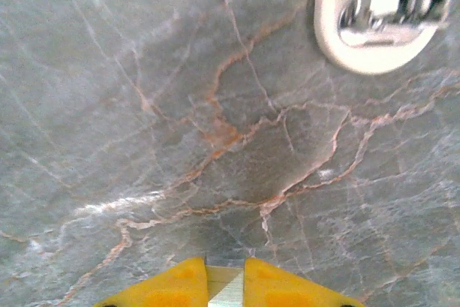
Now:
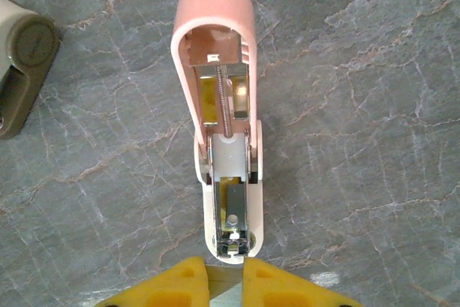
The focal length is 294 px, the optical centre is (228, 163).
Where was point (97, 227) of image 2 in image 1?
[90, 17]
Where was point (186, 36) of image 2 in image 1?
moved
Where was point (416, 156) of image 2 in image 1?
out of view
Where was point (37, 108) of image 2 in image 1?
out of view
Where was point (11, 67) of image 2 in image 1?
out of view
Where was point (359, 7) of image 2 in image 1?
out of view
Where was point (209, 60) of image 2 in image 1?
moved
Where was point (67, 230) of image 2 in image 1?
[27, 25]
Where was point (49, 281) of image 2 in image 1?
[14, 130]
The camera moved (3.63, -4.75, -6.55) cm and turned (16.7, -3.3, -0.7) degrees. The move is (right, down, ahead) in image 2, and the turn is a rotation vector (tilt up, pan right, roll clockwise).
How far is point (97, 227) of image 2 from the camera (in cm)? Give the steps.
Match in image 1: (90, 17)
Lens distortion: small
Corrected for the turn = (90, 17) rotated by (-16.7, 3.3, 0.7) degrees = (123, 113)
Shift in y = 113 - 227 = -114 px
Pixels from centre = 113 - 163 = -50 px
Depth = (focal length * move down - pixels from centre * move ahead) / shift = (294 * (-4.75) - (-50) * (-6.55)) / (-114) = (-1396.5 - 327.5) / (-114) = -1724 / (-114) = 15.1 cm
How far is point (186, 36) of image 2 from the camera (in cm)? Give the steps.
Match in image 1: it moved, so can't triangulate
Estimated depth ≈ 7.3 cm
